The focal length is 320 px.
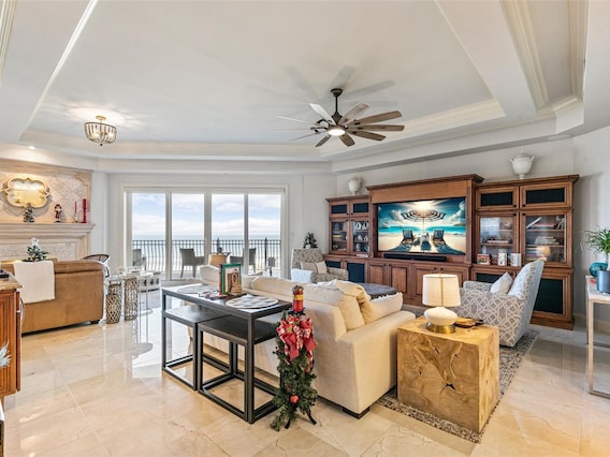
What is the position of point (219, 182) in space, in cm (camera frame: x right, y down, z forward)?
(-205, -110, 769)

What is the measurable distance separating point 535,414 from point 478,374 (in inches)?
28.8

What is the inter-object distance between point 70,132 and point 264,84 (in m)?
4.14

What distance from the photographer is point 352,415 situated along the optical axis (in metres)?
2.35

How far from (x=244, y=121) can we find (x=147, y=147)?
2500 mm

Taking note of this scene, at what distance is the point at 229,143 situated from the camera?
6388 mm

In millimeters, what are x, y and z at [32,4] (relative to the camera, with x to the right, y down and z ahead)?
(-1831, -1508, 2166)

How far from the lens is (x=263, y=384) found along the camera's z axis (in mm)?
2776

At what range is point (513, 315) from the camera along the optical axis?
11.3 feet

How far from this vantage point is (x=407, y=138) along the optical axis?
17.4ft

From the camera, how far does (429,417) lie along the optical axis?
2306 millimetres

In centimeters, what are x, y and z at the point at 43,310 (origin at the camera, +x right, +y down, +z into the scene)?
(-337, 106, 415)

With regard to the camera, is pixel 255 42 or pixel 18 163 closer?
pixel 255 42

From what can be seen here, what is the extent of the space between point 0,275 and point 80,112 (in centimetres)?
281

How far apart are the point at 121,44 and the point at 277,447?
11.7 ft

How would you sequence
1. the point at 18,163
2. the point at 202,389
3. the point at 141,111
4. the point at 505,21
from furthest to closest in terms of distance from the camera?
the point at 18,163 > the point at 141,111 > the point at 202,389 > the point at 505,21

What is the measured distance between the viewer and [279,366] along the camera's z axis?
2.28m

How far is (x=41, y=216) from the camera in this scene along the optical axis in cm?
640

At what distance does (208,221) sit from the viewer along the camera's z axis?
25.4ft

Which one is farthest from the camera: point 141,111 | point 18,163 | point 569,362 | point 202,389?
point 18,163

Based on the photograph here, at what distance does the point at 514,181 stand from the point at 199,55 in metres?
4.68

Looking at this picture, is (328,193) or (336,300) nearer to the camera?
(336,300)

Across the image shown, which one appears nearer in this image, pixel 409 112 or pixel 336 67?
pixel 336 67
